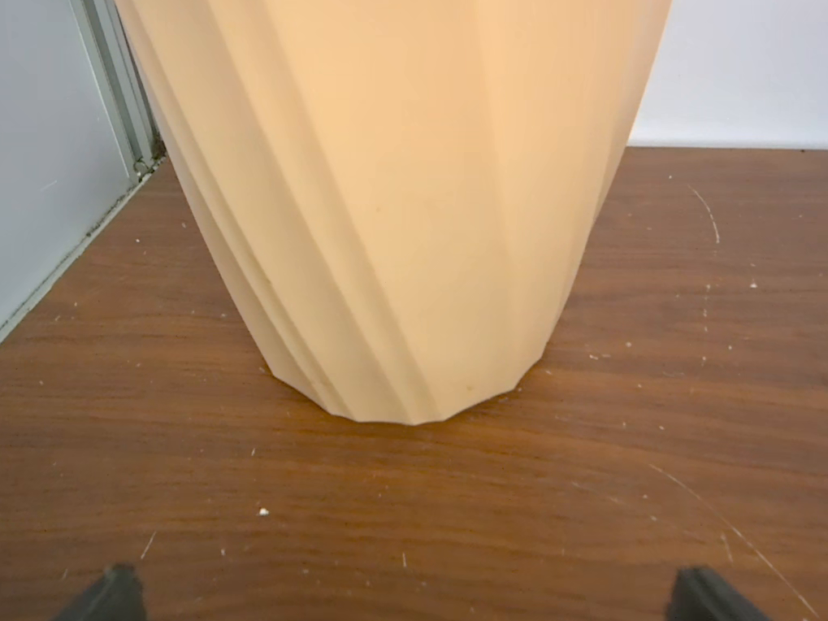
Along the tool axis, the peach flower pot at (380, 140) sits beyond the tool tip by 8 cm.
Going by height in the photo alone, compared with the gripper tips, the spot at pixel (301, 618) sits lower.
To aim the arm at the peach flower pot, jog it 1 cm to the left and 5 cm up.
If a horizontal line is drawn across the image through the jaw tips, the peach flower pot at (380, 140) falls above it.
